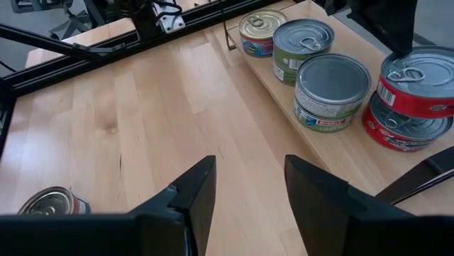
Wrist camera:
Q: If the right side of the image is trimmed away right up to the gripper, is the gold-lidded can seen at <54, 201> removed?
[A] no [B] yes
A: A
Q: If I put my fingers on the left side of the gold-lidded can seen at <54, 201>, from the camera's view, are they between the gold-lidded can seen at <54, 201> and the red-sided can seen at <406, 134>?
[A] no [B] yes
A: A
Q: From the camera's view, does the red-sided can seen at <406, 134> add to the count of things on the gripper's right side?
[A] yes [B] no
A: A
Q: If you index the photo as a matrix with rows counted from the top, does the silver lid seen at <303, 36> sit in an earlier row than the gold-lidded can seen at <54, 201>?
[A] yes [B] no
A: A
